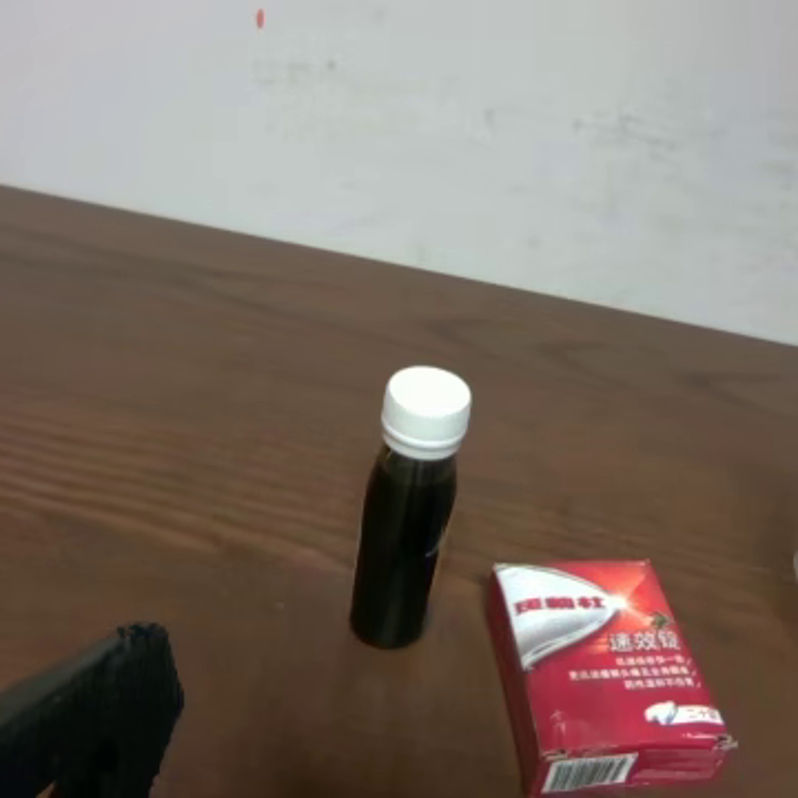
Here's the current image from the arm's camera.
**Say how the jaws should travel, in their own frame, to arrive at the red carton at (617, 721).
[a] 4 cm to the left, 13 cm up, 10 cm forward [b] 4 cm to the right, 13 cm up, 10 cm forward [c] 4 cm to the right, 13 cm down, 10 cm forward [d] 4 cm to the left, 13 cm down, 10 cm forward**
[c]

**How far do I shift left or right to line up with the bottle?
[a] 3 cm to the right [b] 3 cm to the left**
[b]

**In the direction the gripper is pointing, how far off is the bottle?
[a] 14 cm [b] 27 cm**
[a]

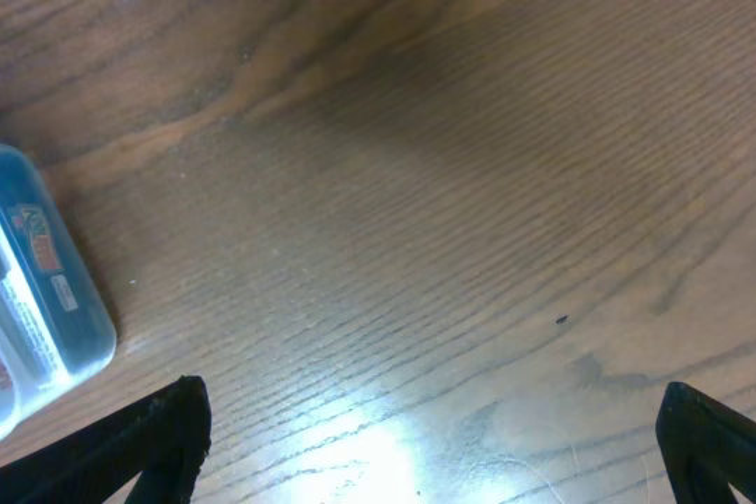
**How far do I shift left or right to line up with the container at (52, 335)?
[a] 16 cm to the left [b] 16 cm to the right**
[a]

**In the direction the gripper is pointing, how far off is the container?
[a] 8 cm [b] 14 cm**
[a]

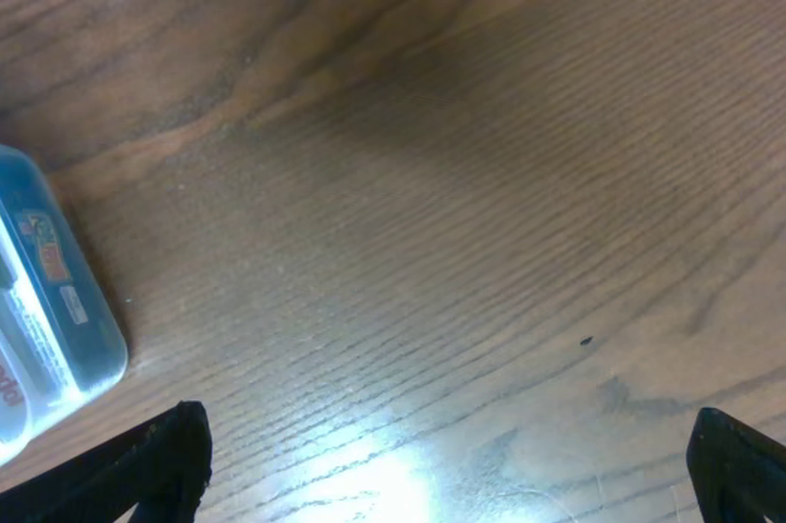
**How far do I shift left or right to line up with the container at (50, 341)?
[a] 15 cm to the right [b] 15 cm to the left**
[b]

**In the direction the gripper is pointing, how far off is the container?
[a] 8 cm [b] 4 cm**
[a]

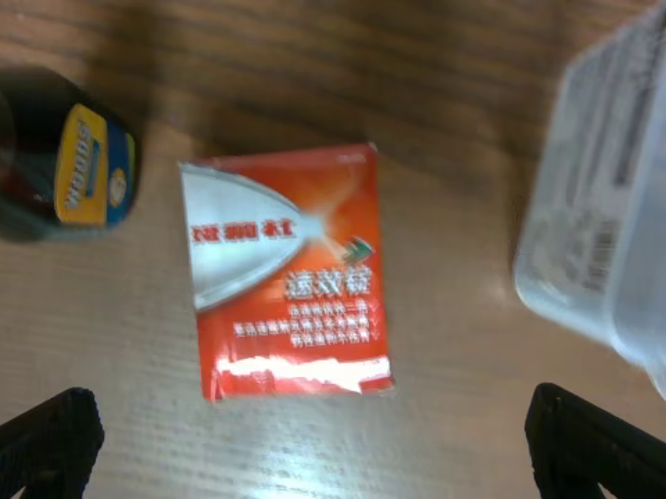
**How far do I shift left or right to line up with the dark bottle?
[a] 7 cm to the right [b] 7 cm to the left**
[b]

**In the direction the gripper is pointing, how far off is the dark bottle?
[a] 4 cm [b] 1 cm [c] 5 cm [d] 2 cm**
[a]

